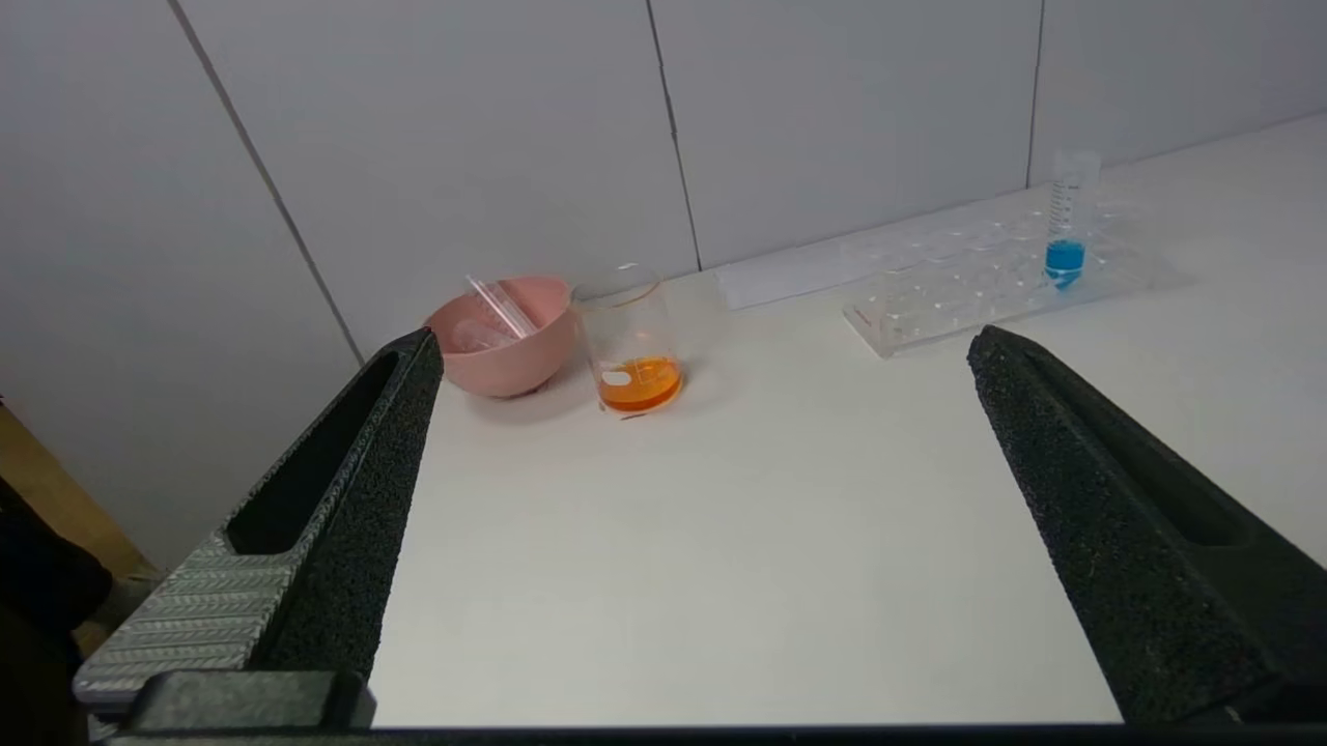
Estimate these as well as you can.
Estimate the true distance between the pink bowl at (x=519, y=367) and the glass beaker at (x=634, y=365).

108 millimetres.

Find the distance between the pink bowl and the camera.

581 millimetres.

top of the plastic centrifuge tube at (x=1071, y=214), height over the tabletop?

119 millimetres.

